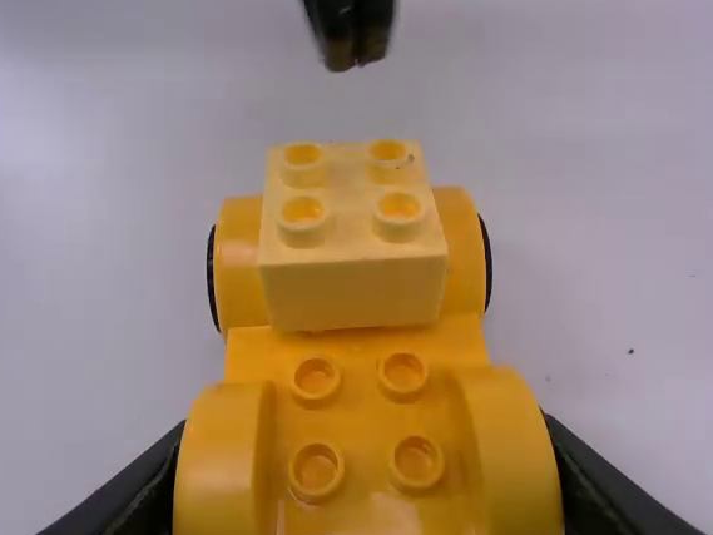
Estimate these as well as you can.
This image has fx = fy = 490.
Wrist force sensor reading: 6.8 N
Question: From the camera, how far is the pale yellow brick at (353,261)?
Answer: 84 mm

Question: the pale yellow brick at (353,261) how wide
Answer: 33 mm

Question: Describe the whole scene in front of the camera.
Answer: A yellow-orange toy vehicle base with wheels sits on a plain white surface, with a pale yellow toy brick on its far part. Some dark parts show at the top and bottom edges of the view. There are a few small dark specks on the surface.

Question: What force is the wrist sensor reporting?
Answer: 6.8 N

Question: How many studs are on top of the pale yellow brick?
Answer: Four studs

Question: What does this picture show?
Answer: It shows a toy brick resting on a wheeled toy vehicle base on a pale, plain surface.

